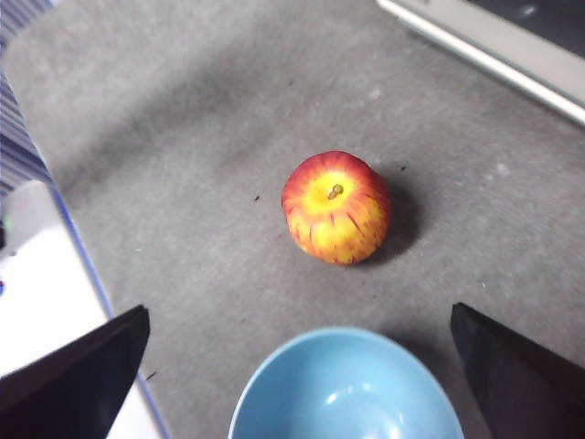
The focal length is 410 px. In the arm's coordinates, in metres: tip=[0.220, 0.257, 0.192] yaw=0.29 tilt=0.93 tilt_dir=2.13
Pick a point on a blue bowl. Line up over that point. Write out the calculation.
Blue bowl: pixel (346, 389)
Spot straight below the gripper: (384, 387)
Gap right in the image ~ -0.025 m
Gap up in the image ~ 0.000 m
Image right, in the arm's axes = (cos(yaw), sin(yaw)) = (cos(0.29), sin(0.29)) = (0.958, 0.286)
Image up, in the arm's axes = (-sin(yaw), cos(yaw)) = (-0.286, 0.958)
Move = gap right * image right + gap up * image up = -0.025 * (0.958, 0.286) + 0.000 * (-0.286, 0.958) = (-0.024, -0.007) m
Goal = tip + move = (0.220, 0.257) + (-0.024, -0.007) = (0.196, 0.250) m
Length of the move = sqrt((-0.024)**2 + (-0.007)**2) = 0.025 m
Lined up before moving (within 0.02 m)? 0.025 >= 0.02, so no
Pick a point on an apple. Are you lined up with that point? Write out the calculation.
Apple: pixel (335, 208)
Spot straight below the gripper: (384, 387)
Gap right in the image ~ -0.012 m
Gap up in the image ~ 0.096 m
Image right, in the arm's axes = (cos(yaw), sin(yaw)) = (cos(0.29), sin(0.29)) = (0.958, 0.286)
Image up, in the arm's axes = (-sin(yaw), cos(yaw)) = (-0.286, 0.958)
Move = gap right * image right + gap up * image up = -0.012 * (0.958, 0.286) + 0.096 * (-0.286, 0.958) = (-0.039, 0.089) m
Goal = tip + move = (0.220, 0.257) + (-0.039, 0.089) = (0.181, 0.346) m
Length of the move = sqrt((-0.039)**2 + 0.089**2) = 0.097 m
Lined up (within 0.02 m)? 0.097 >= 0.02, so no
